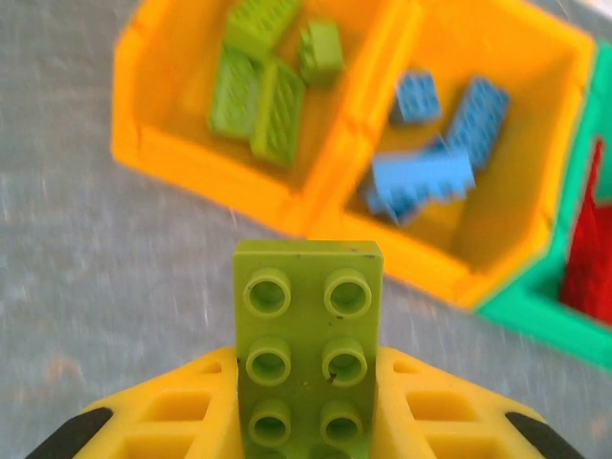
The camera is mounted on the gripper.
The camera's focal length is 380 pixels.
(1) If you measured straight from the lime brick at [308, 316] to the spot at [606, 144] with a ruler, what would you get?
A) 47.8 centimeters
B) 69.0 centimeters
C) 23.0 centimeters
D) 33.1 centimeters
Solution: D) 33.1 centimeters
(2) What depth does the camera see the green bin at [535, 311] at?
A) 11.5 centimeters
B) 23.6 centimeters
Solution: B) 23.6 centimeters
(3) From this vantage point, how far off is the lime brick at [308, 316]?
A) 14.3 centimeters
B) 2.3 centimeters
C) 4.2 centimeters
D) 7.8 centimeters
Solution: D) 7.8 centimeters
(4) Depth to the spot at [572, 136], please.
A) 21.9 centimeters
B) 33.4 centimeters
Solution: A) 21.9 centimeters
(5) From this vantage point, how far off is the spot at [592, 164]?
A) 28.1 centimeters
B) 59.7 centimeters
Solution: A) 28.1 centimeters
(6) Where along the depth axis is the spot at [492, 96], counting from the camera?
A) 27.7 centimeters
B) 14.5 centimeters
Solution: A) 27.7 centimeters
